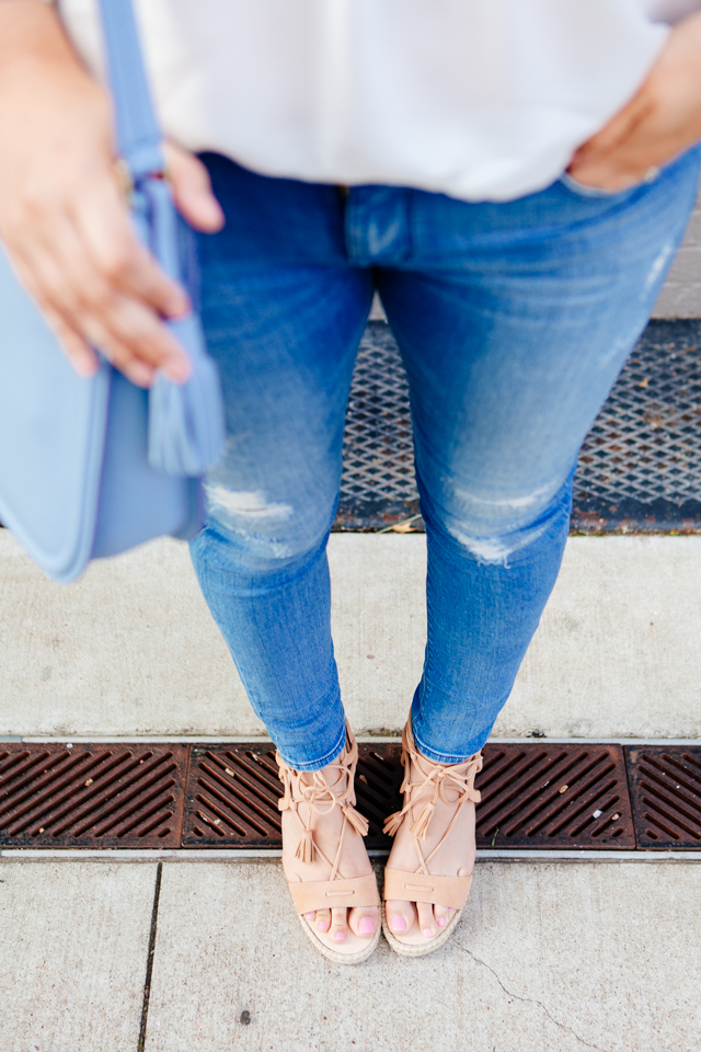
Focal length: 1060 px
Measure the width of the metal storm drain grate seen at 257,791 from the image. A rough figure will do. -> 98 mm.
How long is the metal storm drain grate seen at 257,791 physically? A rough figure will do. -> 214 mm.
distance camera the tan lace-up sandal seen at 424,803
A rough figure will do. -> 957 mm.
